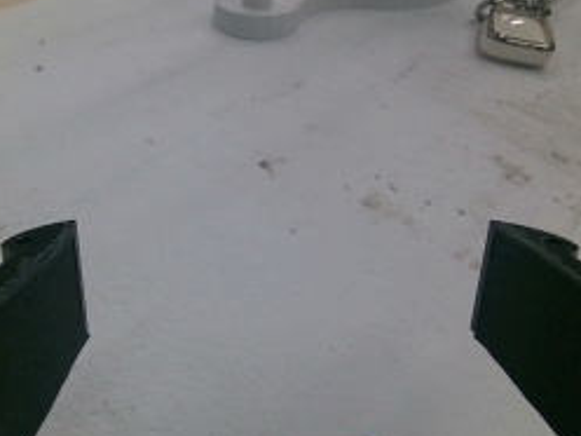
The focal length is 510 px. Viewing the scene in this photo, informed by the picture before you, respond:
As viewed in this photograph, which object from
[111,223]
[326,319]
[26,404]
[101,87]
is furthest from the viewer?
[101,87]

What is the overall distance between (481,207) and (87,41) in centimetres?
25.6

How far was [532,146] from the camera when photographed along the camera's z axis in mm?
275

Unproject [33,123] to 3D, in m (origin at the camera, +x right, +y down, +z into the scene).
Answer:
(-0.131, -0.049, 0.249)

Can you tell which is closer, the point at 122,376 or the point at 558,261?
the point at 558,261

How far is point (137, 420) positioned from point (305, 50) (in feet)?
0.854

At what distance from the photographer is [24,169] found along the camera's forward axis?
221 mm

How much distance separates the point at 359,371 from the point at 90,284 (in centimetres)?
9.9

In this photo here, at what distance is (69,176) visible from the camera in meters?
0.220

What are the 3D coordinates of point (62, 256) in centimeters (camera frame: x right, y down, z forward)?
(-4.2, 0.7, 8.8)

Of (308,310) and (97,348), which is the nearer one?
(97,348)

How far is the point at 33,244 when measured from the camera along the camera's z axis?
8.6 centimetres

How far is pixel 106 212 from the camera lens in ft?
0.678

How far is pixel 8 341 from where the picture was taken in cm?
6.8

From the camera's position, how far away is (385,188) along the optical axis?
23.7 cm

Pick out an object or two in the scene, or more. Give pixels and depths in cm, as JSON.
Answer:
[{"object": "fob", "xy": [516, 31], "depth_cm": 34.6}]

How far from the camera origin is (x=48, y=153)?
0.232 meters

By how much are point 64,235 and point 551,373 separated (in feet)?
0.287
